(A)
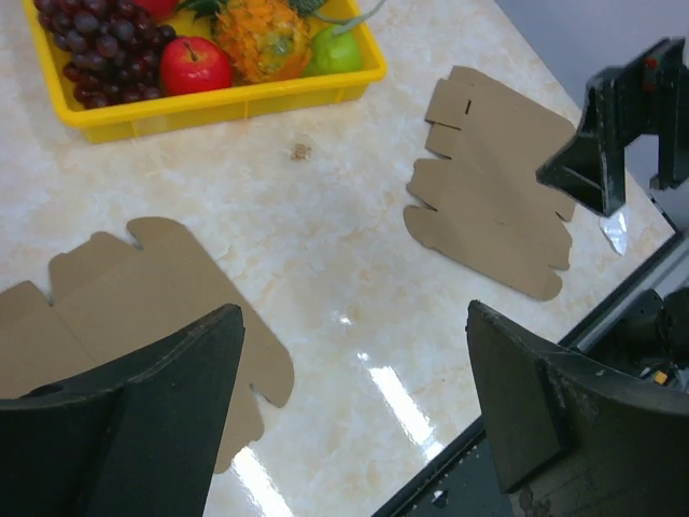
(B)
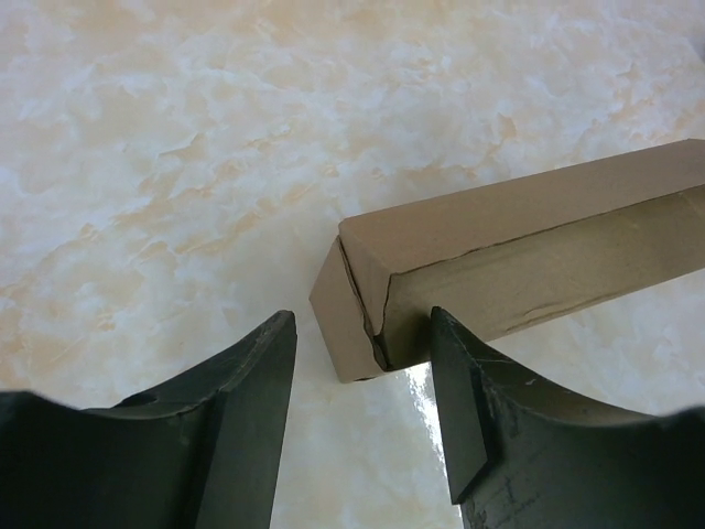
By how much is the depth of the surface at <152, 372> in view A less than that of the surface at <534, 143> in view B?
220 millimetres
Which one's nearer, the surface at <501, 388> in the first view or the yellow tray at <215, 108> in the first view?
the surface at <501, 388> in the first view
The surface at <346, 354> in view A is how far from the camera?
around 461 millimetres
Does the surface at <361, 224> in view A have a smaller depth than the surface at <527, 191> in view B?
no
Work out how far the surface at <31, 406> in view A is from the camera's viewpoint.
around 56 millimetres
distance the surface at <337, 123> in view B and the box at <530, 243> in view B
around 168 millimetres
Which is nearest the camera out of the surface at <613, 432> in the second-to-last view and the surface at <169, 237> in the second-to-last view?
the surface at <613, 432> in the second-to-last view
